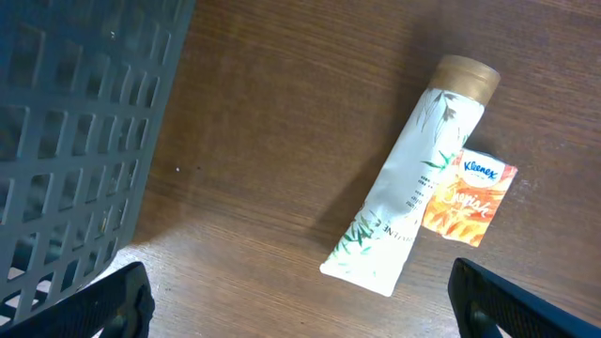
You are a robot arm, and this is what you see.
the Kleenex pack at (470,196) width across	4.8 cm.
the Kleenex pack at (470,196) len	7.7 cm.
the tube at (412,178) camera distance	25.2 cm.
